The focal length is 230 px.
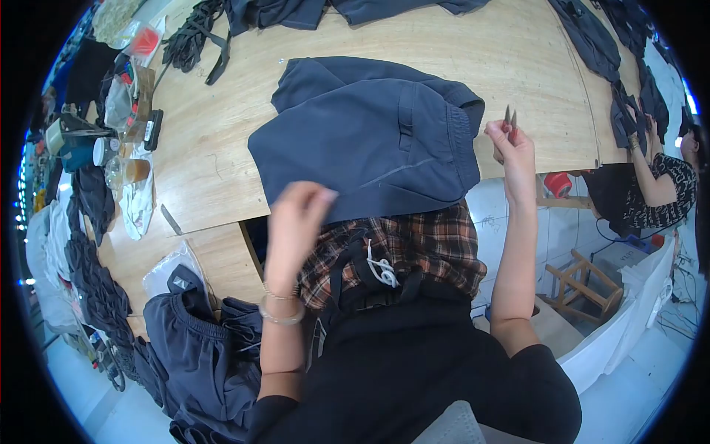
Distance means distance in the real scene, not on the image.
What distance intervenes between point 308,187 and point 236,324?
0.385m

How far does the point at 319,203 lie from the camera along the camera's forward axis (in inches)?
12.18

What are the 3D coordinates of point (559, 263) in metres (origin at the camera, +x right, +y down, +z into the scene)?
(1.470, 0.316, 1.232)

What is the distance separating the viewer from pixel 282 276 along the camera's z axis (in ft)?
0.897

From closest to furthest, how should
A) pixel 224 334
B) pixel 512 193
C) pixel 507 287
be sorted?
pixel 512 193 < pixel 507 287 < pixel 224 334

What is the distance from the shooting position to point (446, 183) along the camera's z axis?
0.355 m

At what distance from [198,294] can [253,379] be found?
0.303 metres

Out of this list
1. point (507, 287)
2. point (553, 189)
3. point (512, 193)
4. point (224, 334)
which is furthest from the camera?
point (553, 189)

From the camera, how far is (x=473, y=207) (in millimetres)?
1215

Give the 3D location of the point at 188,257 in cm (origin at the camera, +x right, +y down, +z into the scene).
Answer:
(-46.5, 9.3, 45.5)

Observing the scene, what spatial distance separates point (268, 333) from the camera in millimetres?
299

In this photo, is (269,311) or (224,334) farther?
(224,334)

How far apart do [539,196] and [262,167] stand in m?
1.277

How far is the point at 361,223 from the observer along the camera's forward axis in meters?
0.427

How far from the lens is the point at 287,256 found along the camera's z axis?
276 millimetres

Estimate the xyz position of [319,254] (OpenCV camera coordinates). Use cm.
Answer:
(-8.9, 6.2, 42.6)

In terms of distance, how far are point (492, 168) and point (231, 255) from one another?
1.968 feet

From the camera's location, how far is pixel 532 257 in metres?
0.285

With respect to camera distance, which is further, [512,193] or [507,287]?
[507,287]

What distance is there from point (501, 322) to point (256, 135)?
54.3 centimetres

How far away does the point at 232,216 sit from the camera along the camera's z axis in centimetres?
40.7

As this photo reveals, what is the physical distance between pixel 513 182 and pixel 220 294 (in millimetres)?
688
